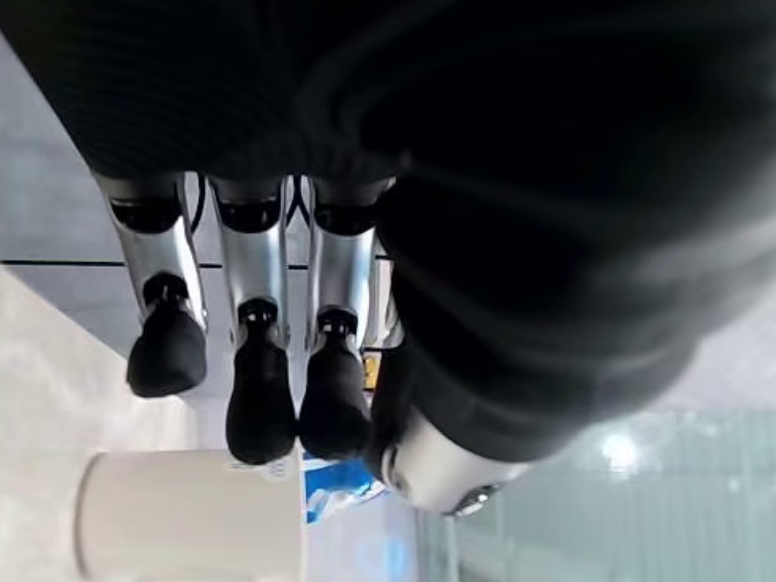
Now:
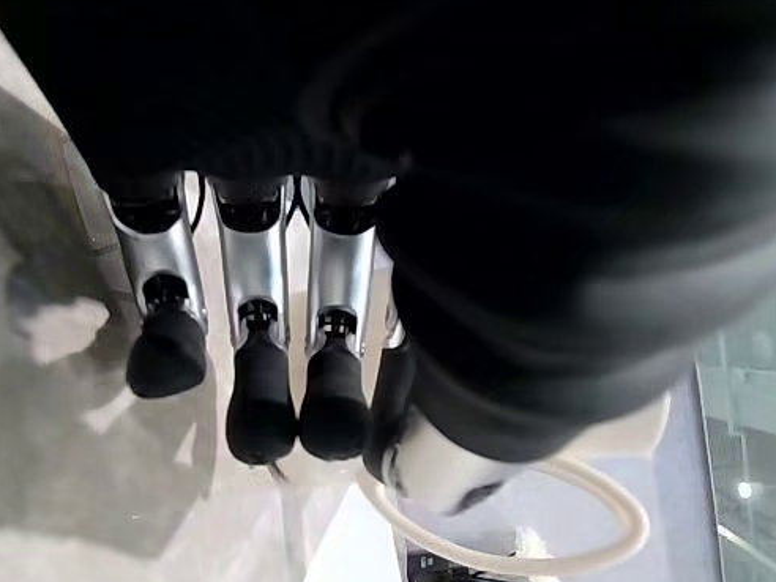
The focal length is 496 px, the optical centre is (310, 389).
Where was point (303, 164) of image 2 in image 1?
on the gripper
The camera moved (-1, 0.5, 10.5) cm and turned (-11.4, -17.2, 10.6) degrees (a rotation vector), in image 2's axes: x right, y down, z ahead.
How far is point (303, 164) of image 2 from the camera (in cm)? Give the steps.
Same point in image 1: it moves with the camera, so can't triangulate
Depth by eye ≈ 7.6 cm
